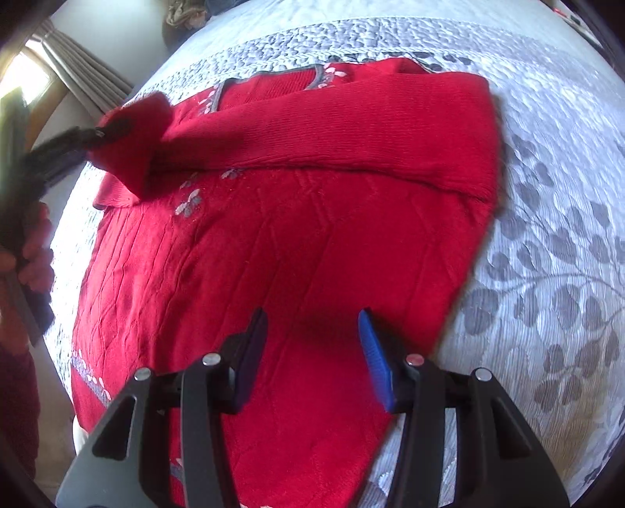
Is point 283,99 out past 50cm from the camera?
nope
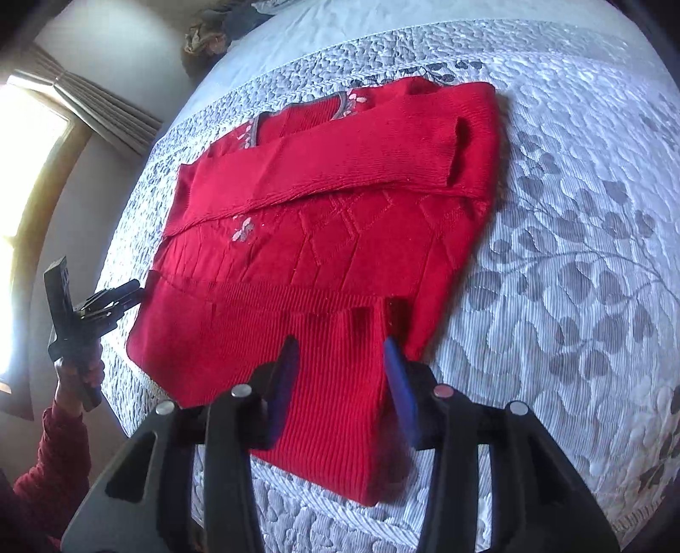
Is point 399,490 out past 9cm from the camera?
yep
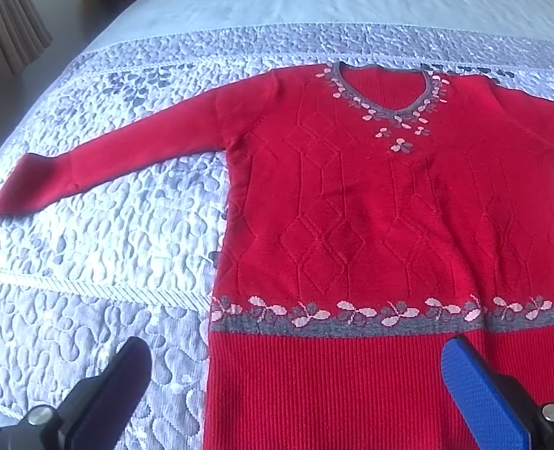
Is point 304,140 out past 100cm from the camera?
nope
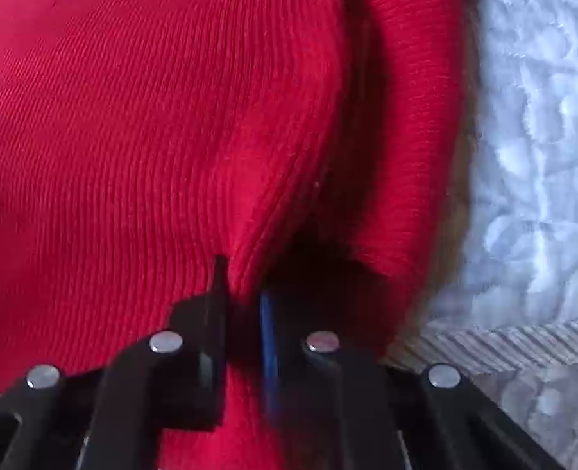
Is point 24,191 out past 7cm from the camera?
yep
